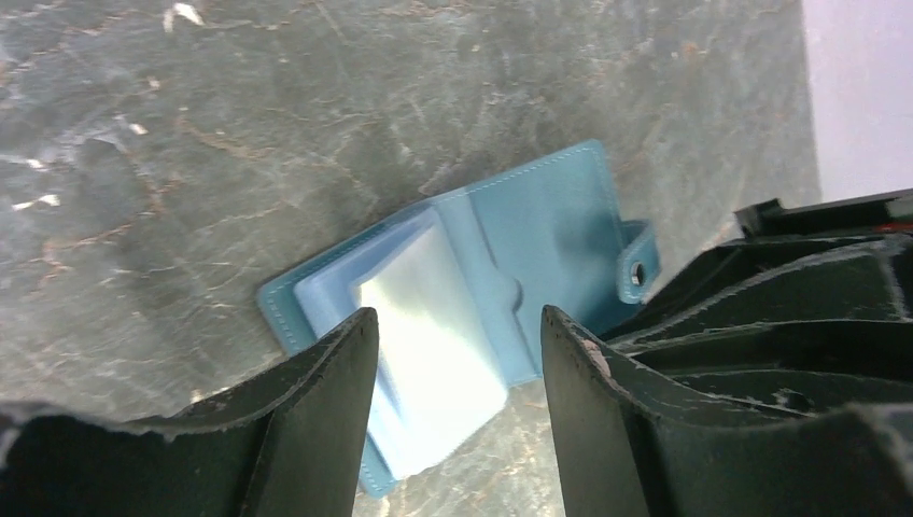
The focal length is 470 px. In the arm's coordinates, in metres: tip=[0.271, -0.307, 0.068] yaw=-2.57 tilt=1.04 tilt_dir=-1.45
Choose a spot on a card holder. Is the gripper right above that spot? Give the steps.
Card holder: pixel (515, 245)
Going straight down, the gripper lands at: (394, 308)
Error right in the picture ≈ 0.052 m
Error up in the picture ≈ 0.026 m
Picture right, in the arm's axes = (cos(yaw), sin(yaw)) = (cos(-2.57), sin(-2.57)) = (-0.841, -0.541)
Picture up, in the arm's axes = (-sin(yaw), cos(yaw)) = (0.541, -0.841)
Move = error right × picture right + error up × picture up = 0.052 × (-0.841, -0.541) + 0.026 × (0.541, -0.841) = (-0.030, -0.050) m
Target = tip + move = (0.271, -0.307) + (-0.030, -0.050) = (0.241, -0.357) m
Distance to move = √((-0.030)² + (-0.050)²) = 0.058 m
Lined up (within 0.02 m)? 0.058 ≥ 0.02, so no
